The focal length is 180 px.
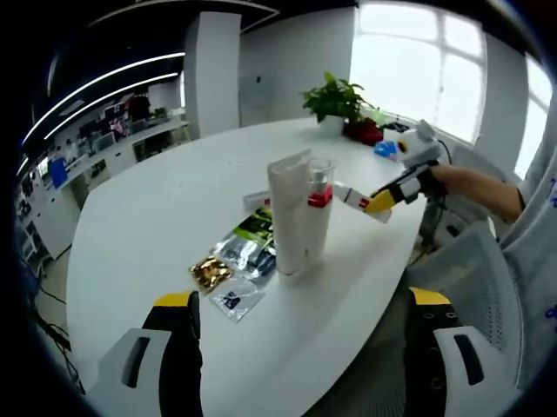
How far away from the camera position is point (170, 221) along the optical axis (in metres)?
0.354

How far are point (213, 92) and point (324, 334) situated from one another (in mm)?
2841

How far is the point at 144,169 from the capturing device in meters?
0.611

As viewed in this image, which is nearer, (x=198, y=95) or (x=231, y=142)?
(x=231, y=142)

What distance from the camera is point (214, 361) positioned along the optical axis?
156mm

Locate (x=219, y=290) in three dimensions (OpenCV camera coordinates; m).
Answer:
(-0.115, 0.114, 0.241)

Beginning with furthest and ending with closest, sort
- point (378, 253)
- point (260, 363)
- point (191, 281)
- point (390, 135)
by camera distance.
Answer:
1. point (390, 135)
2. point (378, 253)
3. point (191, 281)
4. point (260, 363)

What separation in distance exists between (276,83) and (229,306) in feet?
9.856

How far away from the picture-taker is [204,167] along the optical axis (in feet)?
1.945

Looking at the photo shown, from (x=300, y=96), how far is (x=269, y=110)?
0.635 metres

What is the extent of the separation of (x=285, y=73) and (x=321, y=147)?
226.8 cm

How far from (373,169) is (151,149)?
10.808 ft

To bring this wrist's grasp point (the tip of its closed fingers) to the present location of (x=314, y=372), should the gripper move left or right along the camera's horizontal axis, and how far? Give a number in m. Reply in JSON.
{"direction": "right", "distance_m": 0.024}

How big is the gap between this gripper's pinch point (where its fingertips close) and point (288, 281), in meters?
0.150

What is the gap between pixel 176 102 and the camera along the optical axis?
12.205 feet

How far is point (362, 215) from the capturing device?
0.401 meters

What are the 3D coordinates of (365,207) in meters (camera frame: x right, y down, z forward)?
(0.110, -0.011, 0.279)

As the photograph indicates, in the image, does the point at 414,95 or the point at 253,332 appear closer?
the point at 253,332

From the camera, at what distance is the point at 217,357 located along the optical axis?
16.2cm

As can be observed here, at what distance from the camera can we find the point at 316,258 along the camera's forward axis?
28.2 centimetres

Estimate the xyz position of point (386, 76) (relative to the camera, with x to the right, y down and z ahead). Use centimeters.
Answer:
(103.2, -157.4, 148.7)

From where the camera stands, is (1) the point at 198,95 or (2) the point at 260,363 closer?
(2) the point at 260,363

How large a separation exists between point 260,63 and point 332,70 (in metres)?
1.267

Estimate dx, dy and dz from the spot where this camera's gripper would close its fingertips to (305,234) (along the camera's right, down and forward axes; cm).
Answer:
(1.4, -2.5, 10.3)

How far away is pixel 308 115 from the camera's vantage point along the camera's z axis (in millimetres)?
2381

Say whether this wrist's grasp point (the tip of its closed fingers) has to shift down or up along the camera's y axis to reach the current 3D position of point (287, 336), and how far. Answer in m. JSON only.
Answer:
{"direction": "down", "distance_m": 0.105}

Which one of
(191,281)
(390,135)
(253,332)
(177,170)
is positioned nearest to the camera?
(253,332)
